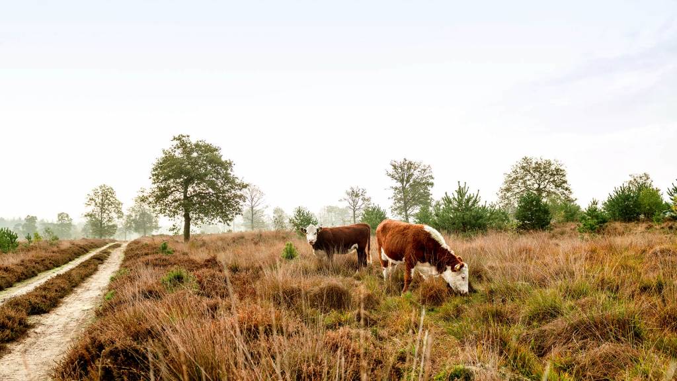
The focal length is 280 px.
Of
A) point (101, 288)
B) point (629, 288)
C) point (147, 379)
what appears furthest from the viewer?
point (101, 288)

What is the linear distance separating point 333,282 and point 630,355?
448 cm

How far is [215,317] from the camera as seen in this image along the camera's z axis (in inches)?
141

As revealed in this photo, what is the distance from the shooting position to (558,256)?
6.27 m

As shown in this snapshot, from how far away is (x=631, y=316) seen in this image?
3553 mm

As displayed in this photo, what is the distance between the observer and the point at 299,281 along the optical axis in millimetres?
6262

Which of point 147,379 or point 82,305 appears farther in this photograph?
point 82,305

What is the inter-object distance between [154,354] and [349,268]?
667cm

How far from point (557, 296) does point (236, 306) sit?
4973 millimetres

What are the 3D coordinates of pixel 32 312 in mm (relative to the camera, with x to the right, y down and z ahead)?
(-6902, 2747, 6246)

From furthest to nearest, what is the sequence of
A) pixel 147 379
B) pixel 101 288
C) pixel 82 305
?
pixel 101 288
pixel 82 305
pixel 147 379

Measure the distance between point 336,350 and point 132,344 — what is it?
90.3 inches

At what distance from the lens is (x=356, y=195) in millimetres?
52875

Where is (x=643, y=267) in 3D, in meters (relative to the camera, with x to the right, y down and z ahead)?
(5.67, 1.43, 5.15)

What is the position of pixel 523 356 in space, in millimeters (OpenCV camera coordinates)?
(2153, 1929, 3230)

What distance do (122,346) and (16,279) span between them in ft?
35.6

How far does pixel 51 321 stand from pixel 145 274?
1902mm

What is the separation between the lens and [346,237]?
10422mm

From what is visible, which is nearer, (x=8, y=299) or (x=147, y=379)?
(x=147, y=379)

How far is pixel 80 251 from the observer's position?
763 inches

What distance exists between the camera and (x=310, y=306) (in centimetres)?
546

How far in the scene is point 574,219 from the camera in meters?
21.6

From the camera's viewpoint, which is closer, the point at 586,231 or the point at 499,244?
the point at 499,244
